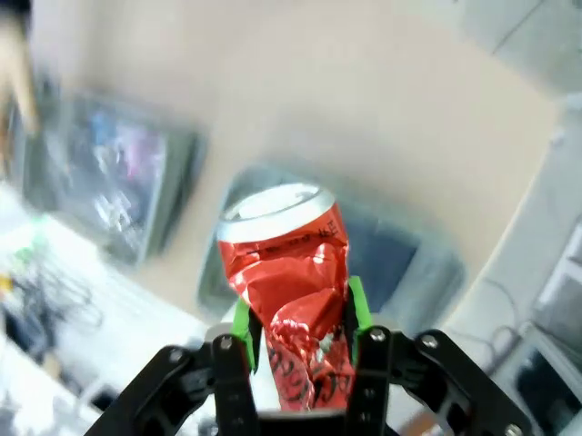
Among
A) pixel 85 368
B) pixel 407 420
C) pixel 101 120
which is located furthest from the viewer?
pixel 407 420

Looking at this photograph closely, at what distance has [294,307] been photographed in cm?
12.4

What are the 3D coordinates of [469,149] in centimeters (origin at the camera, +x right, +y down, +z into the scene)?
(23.9, -10.0, 39.4)

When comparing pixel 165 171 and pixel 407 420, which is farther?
pixel 407 420

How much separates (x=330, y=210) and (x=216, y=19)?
0.423 m

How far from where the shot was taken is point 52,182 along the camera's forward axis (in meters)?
0.488

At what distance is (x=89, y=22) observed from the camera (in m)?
0.435

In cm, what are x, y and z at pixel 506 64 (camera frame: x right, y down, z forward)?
(30.0, -22.3, 35.8)

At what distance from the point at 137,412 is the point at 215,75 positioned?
0.442 meters

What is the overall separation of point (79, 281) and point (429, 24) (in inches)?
35.83

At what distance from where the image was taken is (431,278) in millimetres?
392

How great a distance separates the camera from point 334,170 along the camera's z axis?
43.1cm

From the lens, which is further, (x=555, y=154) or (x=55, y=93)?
(x=555, y=154)

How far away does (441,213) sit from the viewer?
41.9 cm

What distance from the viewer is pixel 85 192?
49.6 centimetres

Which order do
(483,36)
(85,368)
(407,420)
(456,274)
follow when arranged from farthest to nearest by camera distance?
1. (407,420)
2. (483,36)
3. (85,368)
4. (456,274)

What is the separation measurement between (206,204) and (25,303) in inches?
30.91

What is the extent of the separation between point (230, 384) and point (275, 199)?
0.233 feet

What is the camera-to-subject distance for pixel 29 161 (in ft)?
1.385

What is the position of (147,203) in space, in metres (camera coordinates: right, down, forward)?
(-0.222, -0.033, 0.481)

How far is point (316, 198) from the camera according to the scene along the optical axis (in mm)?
123

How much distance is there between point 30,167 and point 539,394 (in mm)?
1733

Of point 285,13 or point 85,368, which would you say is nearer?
point 285,13
